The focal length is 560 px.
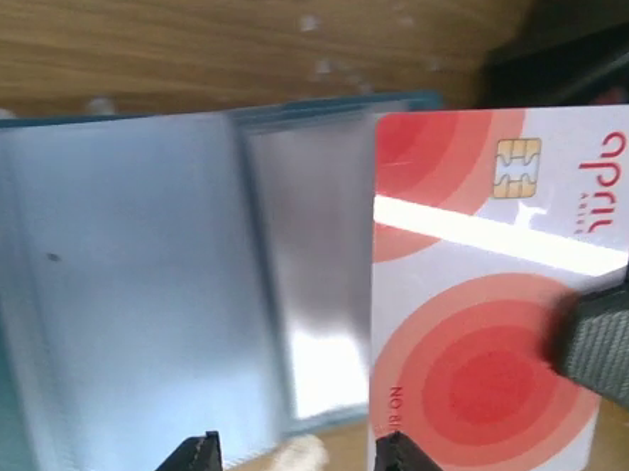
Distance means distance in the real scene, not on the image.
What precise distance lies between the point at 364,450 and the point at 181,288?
10.2 centimetres

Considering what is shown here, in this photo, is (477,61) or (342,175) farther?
(477,61)

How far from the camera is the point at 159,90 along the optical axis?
0.158 m

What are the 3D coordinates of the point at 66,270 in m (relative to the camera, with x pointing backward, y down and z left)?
(-0.128, 0.008, 0.058)

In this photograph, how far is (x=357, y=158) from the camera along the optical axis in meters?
0.173

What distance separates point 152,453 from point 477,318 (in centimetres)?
8.8

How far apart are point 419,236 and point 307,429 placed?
3.54 inches

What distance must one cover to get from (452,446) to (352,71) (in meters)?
0.137

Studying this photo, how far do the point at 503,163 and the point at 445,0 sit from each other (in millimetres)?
161

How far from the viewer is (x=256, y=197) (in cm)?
16.0

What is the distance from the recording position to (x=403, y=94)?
21.9 cm

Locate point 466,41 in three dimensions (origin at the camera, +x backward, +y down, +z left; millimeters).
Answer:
(-250, -84, -66)

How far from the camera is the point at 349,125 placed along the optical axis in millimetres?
172

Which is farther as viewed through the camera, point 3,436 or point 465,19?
point 465,19

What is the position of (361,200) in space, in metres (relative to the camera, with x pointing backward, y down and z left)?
(-0.172, -0.010, -0.014)

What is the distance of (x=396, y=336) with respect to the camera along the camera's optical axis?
11.3 centimetres

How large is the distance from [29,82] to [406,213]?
9.9 cm

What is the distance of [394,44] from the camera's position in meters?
0.221

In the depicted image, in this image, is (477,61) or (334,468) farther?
(477,61)

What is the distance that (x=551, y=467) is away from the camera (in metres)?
0.127

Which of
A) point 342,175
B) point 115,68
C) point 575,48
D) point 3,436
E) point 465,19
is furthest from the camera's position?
point 465,19

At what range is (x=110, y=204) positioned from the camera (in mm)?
135

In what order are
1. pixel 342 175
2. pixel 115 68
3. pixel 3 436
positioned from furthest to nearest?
pixel 342 175
pixel 115 68
pixel 3 436
